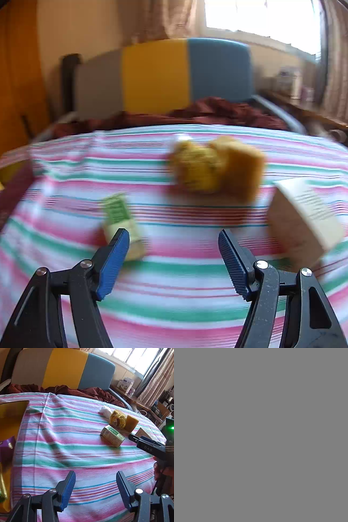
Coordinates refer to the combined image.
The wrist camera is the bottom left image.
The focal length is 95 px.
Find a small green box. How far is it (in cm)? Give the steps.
Location: (111, 436)
Endpoints: (103, 428), (121, 443)
Apparent span = √((121 - 103)² + (443 - 428)²) = 23 px
Physical span ≈ 7.2 cm
Distance = focal length × physical span / apparent span = 95 × 7.2 / 23 = 29.7 cm
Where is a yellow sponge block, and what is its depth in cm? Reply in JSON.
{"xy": [131, 423], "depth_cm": 37.2}
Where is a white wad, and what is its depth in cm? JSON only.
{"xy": [105, 410], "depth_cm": 38.9}
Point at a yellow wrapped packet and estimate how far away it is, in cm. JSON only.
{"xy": [117, 419], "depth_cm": 34.7}
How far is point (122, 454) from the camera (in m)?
0.276
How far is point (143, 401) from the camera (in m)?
1.466
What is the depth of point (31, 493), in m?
0.118
